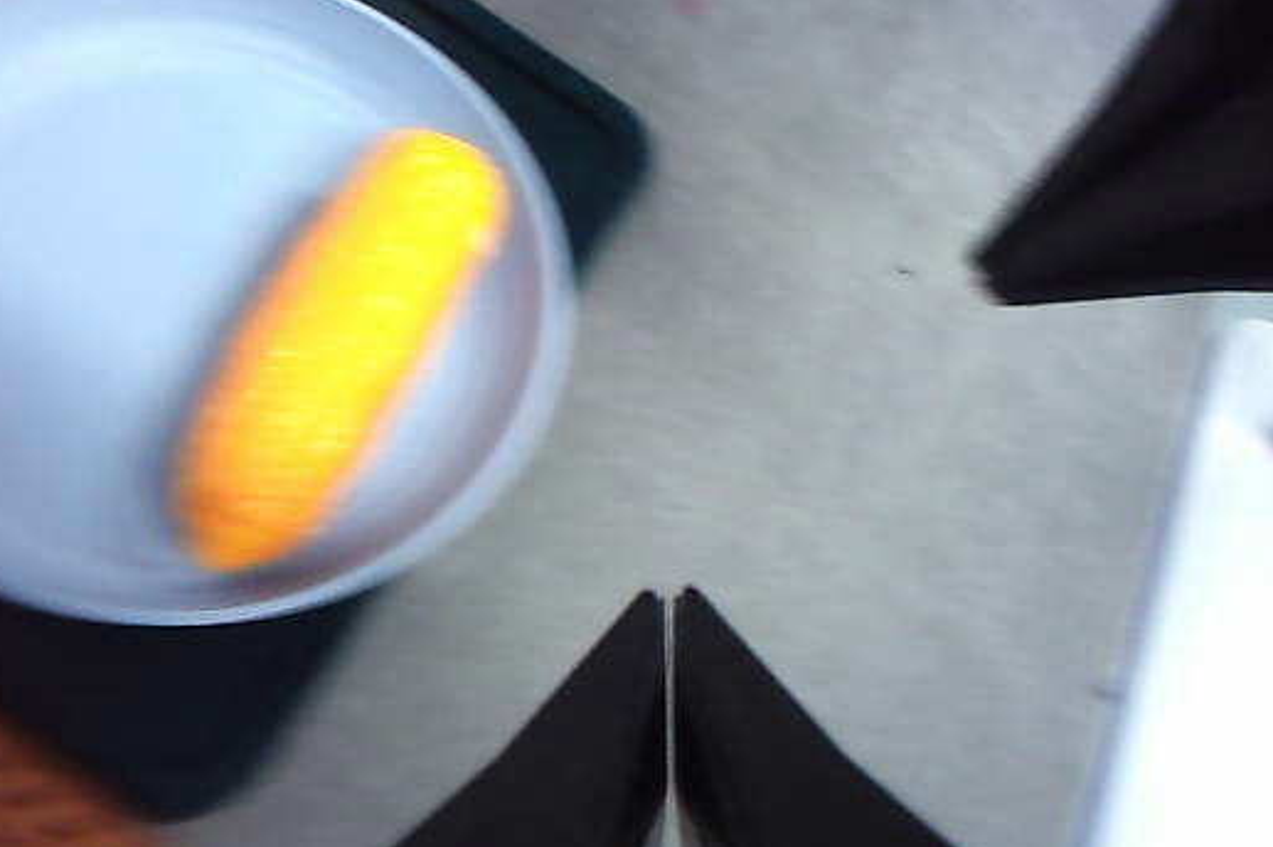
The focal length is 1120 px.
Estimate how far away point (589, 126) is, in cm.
40.6
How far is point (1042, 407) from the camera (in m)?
0.428
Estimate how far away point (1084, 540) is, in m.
0.410
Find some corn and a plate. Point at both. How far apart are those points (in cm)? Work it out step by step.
Corn: pixel (343, 345), depth: about 29.7 cm
Plate: pixel (38, 153), depth: about 33.4 cm
Difference in the image plane: about 11.6 cm
Depth difference = 33.4 - 29.7 = 3.7 cm
Total distance = sqrt(difference in the image plane^2 + depth difference^2) = sqrt(11.6^2 + 3.7^2) = 12.2 cm
